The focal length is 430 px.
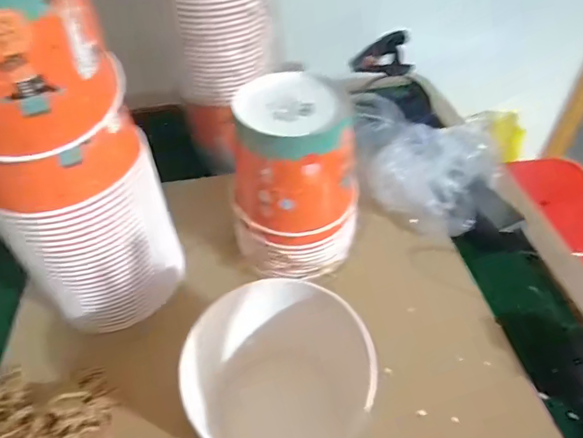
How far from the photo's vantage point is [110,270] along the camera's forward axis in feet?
1.506

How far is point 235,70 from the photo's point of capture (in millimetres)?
635

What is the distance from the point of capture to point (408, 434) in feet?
1.460

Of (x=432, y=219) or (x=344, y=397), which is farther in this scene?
(x=432, y=219)

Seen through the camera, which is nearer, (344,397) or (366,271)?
(344,397)

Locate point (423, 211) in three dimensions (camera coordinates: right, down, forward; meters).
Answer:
(0.188, -0.011, 0.610)

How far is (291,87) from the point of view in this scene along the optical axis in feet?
1.593

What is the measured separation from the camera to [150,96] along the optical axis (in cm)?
90.6

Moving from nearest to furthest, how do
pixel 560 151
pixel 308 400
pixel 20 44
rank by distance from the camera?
pixel 20 44
pixel 308 400
pixel 560 151

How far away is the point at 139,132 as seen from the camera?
1.513 ft

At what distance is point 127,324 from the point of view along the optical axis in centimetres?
56.5

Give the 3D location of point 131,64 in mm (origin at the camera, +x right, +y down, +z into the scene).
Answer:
(-321, -308, 858)

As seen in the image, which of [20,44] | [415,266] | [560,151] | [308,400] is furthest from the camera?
[560,151]

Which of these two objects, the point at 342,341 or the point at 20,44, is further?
the point at 342,341

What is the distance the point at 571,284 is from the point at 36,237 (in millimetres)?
641

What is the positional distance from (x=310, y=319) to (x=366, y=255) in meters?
0.151

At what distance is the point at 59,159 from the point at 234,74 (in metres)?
0.337

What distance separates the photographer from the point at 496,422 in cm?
44.2

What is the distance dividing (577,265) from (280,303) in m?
0.403

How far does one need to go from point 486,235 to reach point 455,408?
0.814 ft

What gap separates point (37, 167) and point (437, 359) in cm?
45.3

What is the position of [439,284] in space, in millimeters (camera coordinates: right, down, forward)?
(190, 84, 550)

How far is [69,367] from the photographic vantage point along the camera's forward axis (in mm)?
519
